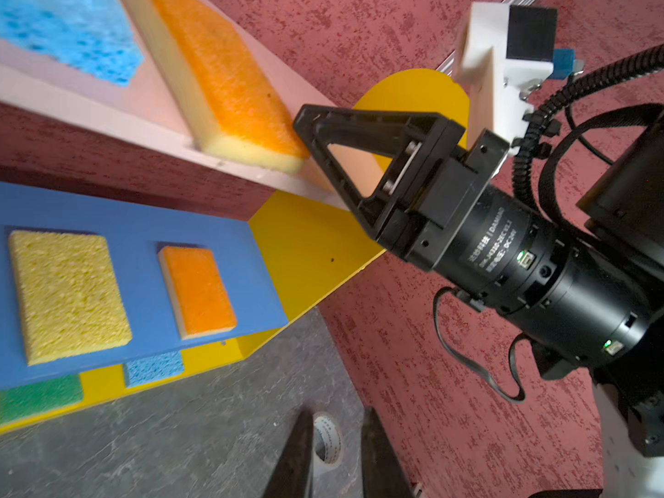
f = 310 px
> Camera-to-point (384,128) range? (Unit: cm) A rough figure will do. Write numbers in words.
Sixteen centimetres.
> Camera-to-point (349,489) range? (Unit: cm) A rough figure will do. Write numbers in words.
Sixty centimetres.
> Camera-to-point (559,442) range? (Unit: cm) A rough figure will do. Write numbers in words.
Sixty centimetres.
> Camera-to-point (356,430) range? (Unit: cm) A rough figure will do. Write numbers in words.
Seventy centimetres.
